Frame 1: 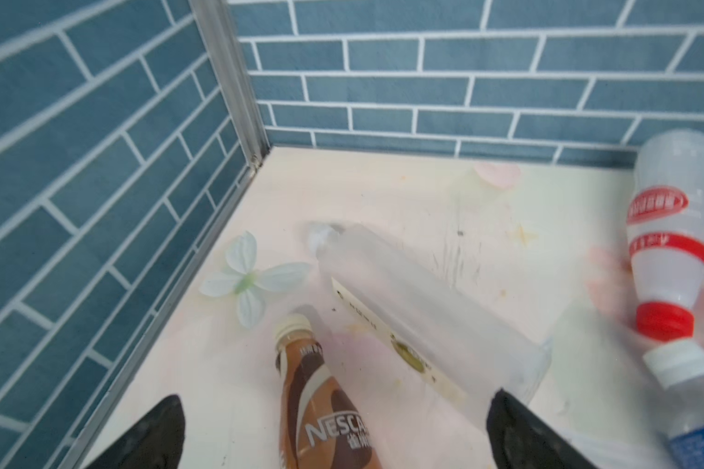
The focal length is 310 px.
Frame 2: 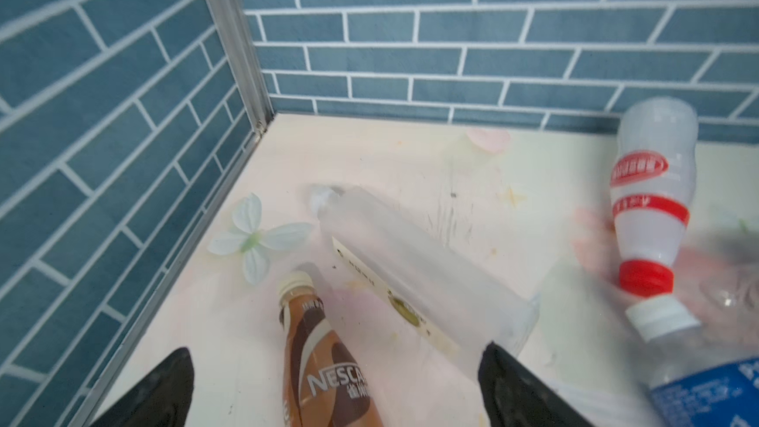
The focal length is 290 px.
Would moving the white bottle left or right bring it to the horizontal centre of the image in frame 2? left
